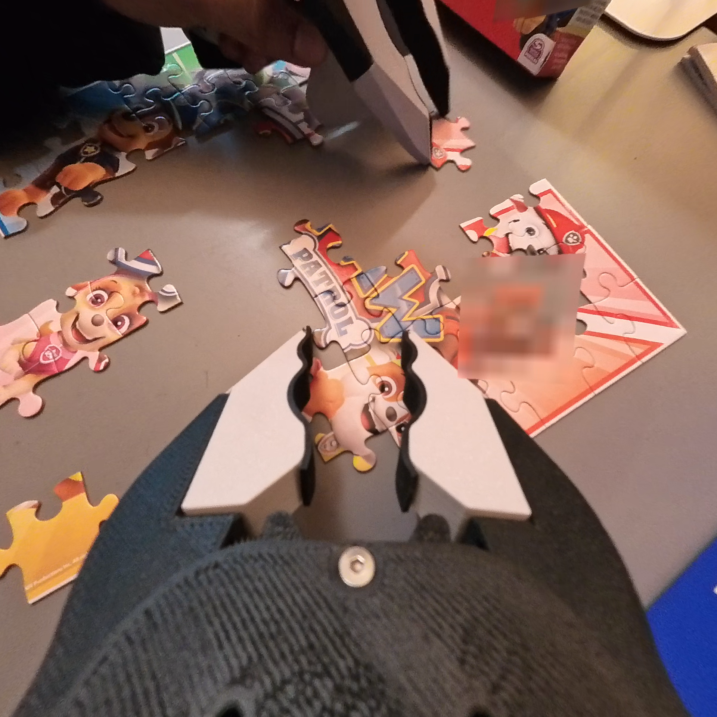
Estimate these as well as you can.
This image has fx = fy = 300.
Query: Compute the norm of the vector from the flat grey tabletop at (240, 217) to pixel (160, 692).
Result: Approx. 18.9 cm.
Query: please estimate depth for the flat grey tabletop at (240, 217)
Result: Approx. 17.5 cm.
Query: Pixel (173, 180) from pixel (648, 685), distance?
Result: Approx. 25.5 cm.
